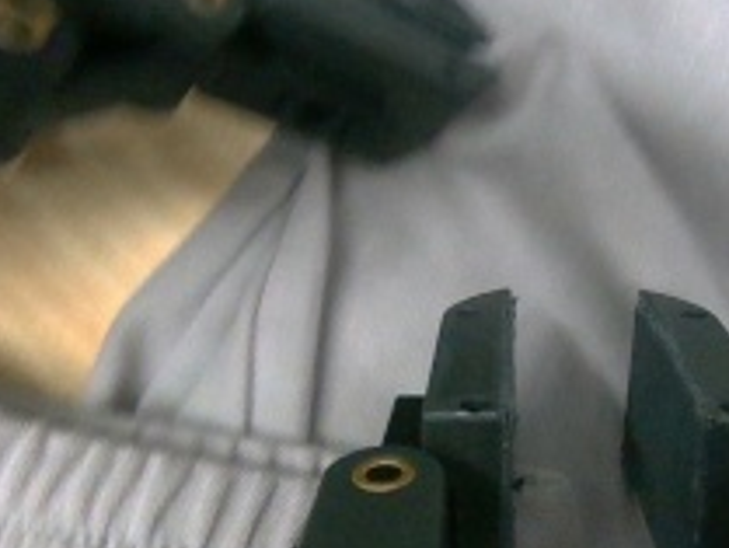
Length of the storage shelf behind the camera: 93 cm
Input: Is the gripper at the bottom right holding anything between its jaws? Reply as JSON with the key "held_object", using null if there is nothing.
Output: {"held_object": null}
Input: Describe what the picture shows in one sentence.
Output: A close, slightly blurry view shows creased light grey fabric on a wooden-looking surface, with open dark gripper jaws at the lower right and another dark mechanical part at the top left.
Input: Pixel (165, 319) and the ribbed elastic waistband at (54, 483): which one is nearer to the camera?
Output: The ribbed elastic waistband at (54, 483).
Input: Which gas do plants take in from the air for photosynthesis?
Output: Carbon dioxide
Input: Estimate the camera's range to pixel (619, 193). Measure in cm. No need to be exact.
Output: 10 centimeters.
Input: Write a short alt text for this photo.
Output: Dark robot gripper parts above pale grey fabric with a gathered band.
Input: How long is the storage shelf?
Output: 93 cm
Input: Does pixel (469, 57) sit beyond the 5.6 centimeters mark from the camera? Yes or no?
Output: Yes.
Input: What's the 3D distance the ribbed elastic waistband at (54, 483) to pixel (709, 36) (cm)? No need to be exact.
Output: 12 centimeters.
